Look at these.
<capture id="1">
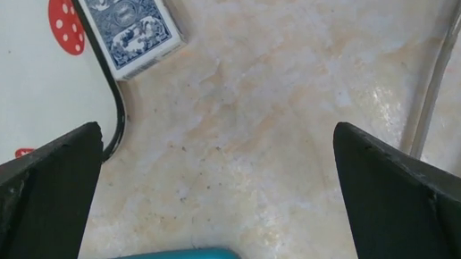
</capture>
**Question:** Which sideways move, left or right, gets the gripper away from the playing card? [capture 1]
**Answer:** right

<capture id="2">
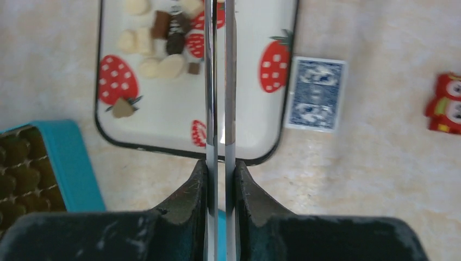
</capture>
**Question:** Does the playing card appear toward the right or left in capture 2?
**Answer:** right

